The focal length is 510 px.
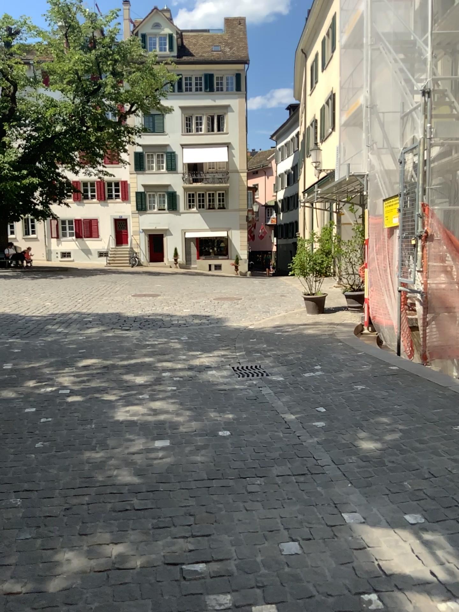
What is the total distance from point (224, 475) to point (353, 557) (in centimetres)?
103

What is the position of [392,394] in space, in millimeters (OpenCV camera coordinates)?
(1476, 824, 4641)

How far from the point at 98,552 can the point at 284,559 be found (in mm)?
856

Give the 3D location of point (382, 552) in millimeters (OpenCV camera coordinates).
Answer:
(704, 1149, 2354)

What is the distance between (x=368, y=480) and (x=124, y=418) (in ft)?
6.64

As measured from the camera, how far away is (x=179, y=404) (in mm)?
4555

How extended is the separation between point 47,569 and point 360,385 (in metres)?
3.46

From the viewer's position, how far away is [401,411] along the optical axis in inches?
166

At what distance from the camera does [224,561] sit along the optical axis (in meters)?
2.28

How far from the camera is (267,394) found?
15.9 ft

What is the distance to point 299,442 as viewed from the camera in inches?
146

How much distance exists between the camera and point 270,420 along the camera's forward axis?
4.16 meters

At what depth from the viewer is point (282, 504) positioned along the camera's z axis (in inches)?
110

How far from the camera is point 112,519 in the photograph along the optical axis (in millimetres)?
2629

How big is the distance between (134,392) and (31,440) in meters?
1.32

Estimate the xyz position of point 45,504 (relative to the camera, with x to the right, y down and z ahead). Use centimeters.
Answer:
(-101, 110, 278)

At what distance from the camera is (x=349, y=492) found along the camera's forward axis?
9.62ft
